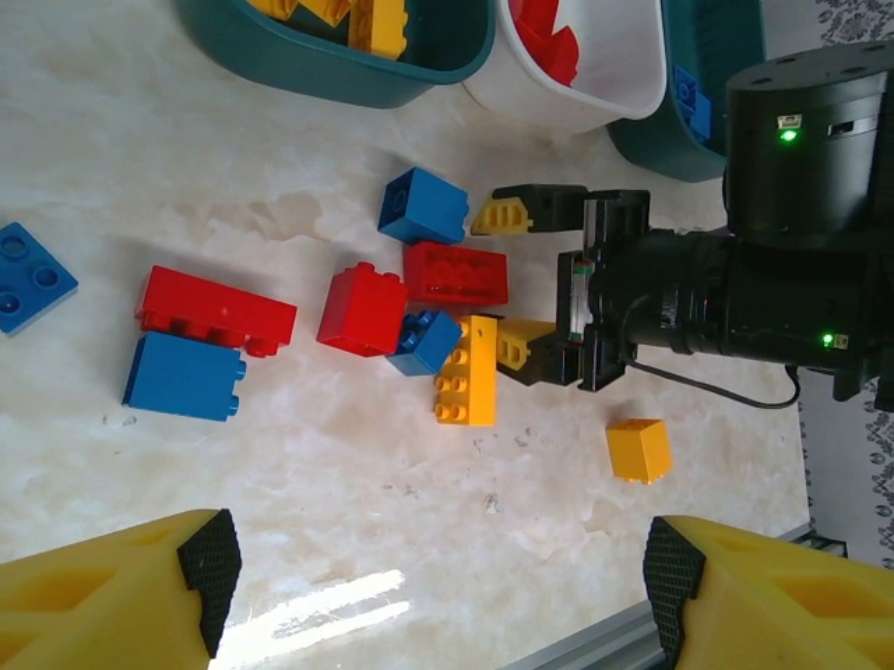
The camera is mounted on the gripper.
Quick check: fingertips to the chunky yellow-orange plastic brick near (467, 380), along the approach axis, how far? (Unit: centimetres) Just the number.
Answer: 20.3
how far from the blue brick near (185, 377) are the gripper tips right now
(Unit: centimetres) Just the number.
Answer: 17.2
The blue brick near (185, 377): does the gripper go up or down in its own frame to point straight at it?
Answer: down
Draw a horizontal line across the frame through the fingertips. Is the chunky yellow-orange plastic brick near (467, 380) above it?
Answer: yes
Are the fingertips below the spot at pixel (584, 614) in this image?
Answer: no
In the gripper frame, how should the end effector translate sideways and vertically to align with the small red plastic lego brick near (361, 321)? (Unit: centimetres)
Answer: 4.1 left, 4.2 down
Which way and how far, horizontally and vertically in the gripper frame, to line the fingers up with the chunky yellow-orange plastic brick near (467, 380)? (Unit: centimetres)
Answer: 1.4 right, 8.7 down
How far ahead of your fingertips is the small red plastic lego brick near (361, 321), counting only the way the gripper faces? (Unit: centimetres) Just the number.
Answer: 18.4
